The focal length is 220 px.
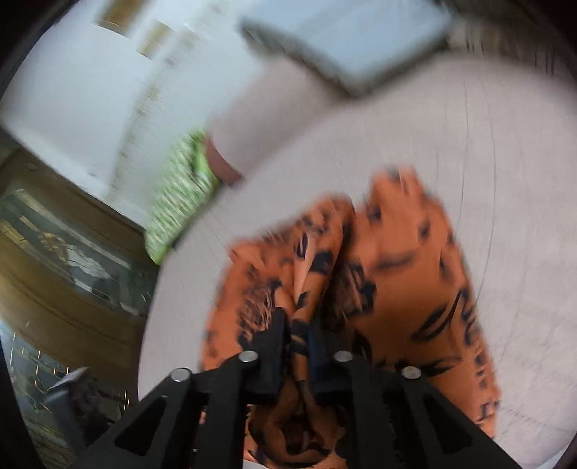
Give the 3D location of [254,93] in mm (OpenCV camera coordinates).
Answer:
(-105, -446, 498)

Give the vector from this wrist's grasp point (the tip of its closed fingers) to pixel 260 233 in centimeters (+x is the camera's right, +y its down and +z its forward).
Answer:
(-5.4, -6.9, 24.3)

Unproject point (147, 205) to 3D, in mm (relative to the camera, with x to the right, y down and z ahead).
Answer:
(-907, -302, 1162)

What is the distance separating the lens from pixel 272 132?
1.768ft

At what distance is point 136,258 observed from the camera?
1.140 meters

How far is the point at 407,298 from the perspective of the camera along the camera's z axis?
11.3 centimetres

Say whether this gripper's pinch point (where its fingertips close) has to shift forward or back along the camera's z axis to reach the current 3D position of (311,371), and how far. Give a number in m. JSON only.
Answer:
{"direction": "back", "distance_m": 0.056}

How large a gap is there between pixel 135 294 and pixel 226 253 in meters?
1.029

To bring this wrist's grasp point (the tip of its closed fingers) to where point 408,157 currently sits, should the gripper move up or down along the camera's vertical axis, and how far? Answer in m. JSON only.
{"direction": "up", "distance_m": 0.147}

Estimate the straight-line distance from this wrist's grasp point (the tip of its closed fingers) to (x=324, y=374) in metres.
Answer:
0.060

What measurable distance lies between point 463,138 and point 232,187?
64.9cm

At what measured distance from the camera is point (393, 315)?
11.3 cm

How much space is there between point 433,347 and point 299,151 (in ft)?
1.487

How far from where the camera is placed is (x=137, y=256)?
1154 millimetres

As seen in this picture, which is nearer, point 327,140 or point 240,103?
point 327,140

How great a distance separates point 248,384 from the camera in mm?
67

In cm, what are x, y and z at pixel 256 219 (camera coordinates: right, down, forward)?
(-6.7, -6.5, 41.4)

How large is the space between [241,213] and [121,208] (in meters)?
1.184

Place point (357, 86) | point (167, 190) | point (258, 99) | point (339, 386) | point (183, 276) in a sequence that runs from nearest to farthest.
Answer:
point (339, 386) < point (357, 86) < point (258, 99) < point (183, 276) < point (167, 190)

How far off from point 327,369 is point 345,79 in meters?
0.475

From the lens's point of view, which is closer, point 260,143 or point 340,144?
point 340,144

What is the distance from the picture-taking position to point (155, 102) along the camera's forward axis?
0.676m

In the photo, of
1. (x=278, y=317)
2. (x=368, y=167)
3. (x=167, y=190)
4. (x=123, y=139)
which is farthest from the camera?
(x=123, y=139)

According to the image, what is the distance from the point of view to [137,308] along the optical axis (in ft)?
3.373

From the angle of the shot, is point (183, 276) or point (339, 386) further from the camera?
point (183, 276)

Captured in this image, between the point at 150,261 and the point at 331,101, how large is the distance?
52.23 inches

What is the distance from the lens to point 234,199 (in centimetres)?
59.4
